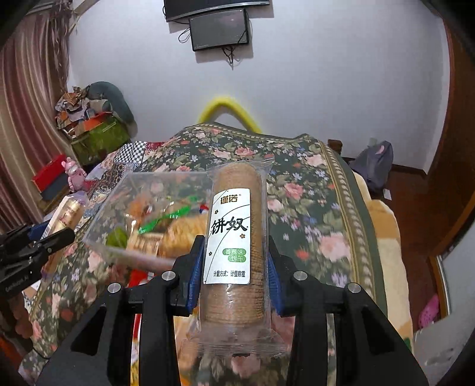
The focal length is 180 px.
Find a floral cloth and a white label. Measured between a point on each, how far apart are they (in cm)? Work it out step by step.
Floral cloth: pixel (320, 224), depth ≈ 29.1 cm
White label: pixel (228, 248), depth ≈ 9.5 cm
Gap across the image ≈ 15.8 cm
Depth gap = 29.1 - 9.5 = 19.6 cm
Distance = √(gap across the image² + depth gap²) = √(15.8² + 19.6²) = 25.2 cm
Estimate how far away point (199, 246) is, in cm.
10.0
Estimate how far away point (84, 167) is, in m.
1.318
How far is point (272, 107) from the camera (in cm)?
122.4
